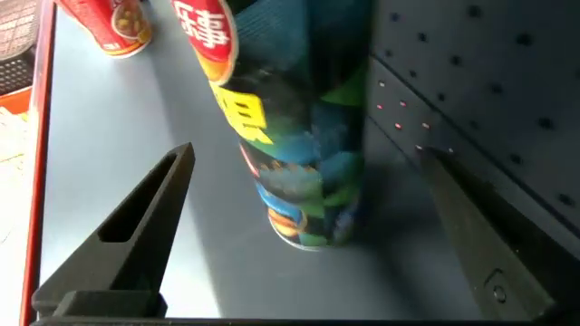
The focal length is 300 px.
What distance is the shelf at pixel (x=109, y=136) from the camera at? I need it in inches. 12.5
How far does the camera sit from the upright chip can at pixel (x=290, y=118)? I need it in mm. 105
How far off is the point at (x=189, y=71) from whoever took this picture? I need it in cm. 36.3
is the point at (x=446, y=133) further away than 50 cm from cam No
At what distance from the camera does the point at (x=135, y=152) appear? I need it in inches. 11.8
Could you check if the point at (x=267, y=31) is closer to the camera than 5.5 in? Yes
